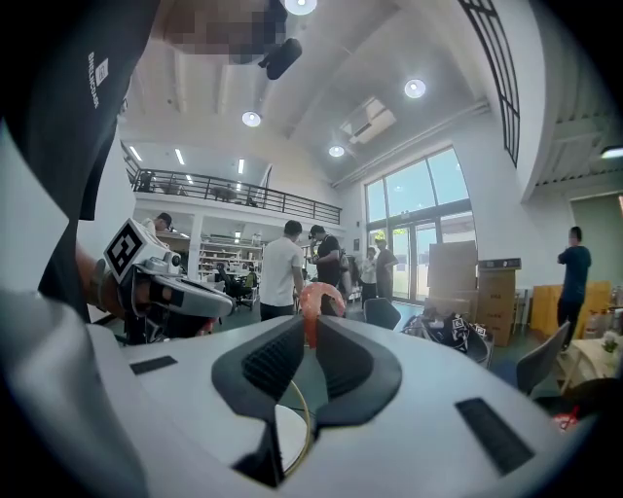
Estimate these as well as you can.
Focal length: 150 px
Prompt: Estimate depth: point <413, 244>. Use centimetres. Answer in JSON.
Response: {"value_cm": 385.7}

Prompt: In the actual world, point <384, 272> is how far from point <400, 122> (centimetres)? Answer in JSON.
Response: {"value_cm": 439.6}

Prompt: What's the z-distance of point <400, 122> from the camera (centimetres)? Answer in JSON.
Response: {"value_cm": 316.9}

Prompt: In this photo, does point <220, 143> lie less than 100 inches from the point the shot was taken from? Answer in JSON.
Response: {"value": false}

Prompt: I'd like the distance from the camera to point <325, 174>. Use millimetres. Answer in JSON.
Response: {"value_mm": 6144}

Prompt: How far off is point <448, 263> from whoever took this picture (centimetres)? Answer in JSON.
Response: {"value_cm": 182.6}

